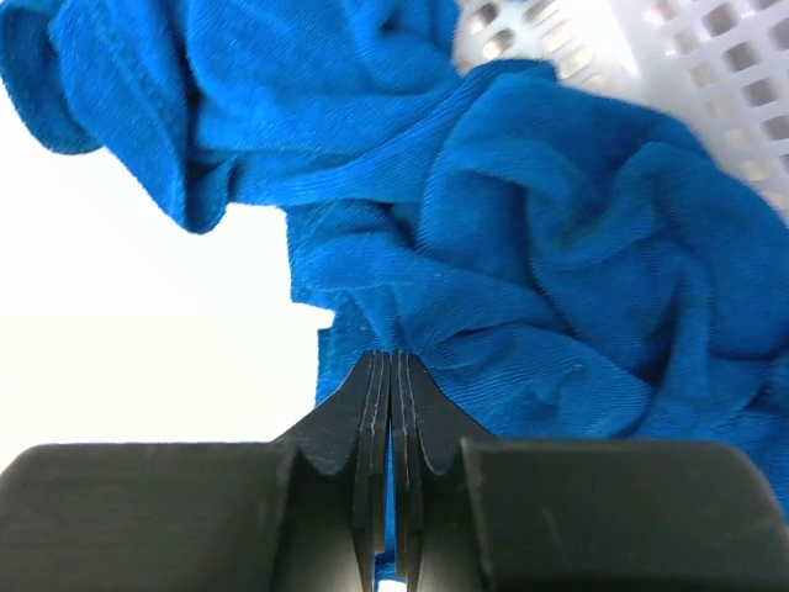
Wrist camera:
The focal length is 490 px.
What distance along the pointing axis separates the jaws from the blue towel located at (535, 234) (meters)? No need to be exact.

About 0.02 m.

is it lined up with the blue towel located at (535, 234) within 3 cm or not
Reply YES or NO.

NO.

